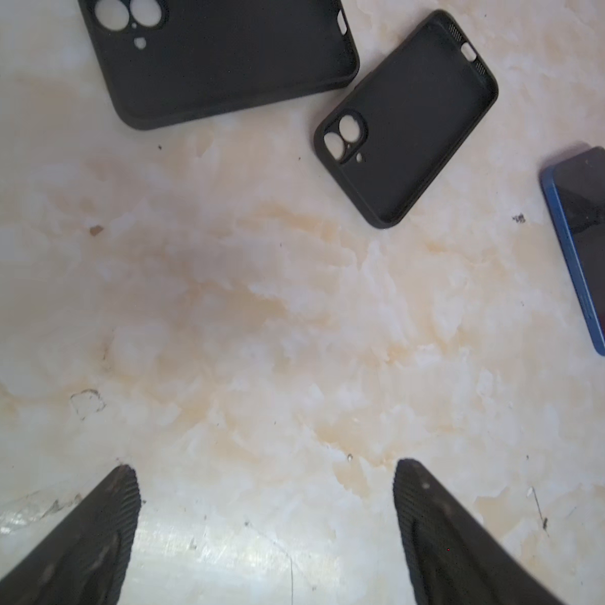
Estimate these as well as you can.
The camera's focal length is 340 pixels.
Gripper needs to face the phone case at (420, 103). What's the shift across and up/down (m)? No need to be exact. -> Right 0.11 m / up 0.09 m
I'd like the distance from the camera to the phone case at (420, 103). Give it in m. No need to be exact. -> Approx. 0.23 m
